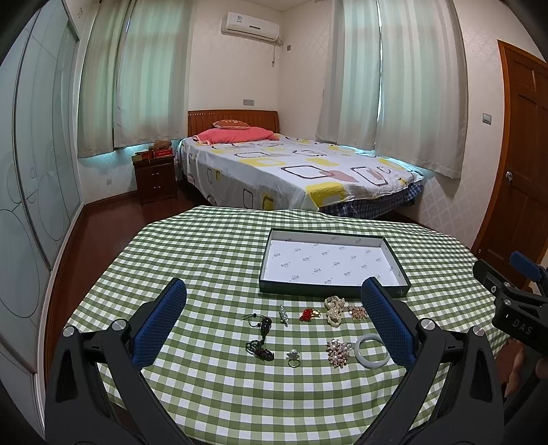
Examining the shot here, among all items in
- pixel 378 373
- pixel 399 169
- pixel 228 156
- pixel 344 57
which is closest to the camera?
pixel 378 373

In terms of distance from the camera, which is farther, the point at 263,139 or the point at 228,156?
the point at 263,139

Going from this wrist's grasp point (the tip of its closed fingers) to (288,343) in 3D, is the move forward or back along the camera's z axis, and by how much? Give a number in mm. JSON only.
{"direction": "forward", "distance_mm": 174}

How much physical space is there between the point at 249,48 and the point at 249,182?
2.52 metres

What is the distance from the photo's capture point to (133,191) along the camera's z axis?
2122 mm

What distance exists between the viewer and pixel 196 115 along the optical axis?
7.310ft

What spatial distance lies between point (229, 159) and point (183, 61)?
1.68 metres

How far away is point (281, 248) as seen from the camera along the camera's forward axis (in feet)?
1.81

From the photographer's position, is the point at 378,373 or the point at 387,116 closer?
the point at 378,373

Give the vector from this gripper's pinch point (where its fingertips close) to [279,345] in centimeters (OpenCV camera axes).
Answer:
(0.9, 16.9, 17.1)

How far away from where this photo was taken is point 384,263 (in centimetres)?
49.8

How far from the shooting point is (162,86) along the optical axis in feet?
5.85

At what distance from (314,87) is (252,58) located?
1019 mm

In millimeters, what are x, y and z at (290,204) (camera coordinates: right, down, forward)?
(65, -69, 858)

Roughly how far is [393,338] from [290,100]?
3.15 m

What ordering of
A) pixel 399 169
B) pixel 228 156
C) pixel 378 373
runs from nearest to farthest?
pixel 378 373 < pixel 228 156 < pixel 399 169

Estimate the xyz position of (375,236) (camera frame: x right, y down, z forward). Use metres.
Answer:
(0.293, 0.044, 0.566)

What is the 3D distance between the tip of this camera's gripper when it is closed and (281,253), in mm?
403

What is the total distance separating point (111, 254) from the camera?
3.944 ft

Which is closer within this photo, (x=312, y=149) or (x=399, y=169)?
(x=399, y=169)

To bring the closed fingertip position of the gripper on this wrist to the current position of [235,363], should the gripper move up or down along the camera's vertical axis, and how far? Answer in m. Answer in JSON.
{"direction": "down", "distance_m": 0.183}

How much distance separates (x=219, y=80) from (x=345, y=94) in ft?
5.22

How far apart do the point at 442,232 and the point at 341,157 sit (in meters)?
1.18

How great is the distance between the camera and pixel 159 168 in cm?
192.2

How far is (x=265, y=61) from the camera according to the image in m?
2.46

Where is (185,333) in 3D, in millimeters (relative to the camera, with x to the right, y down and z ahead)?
(-153, 193, 304)

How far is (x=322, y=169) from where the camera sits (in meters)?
1.12
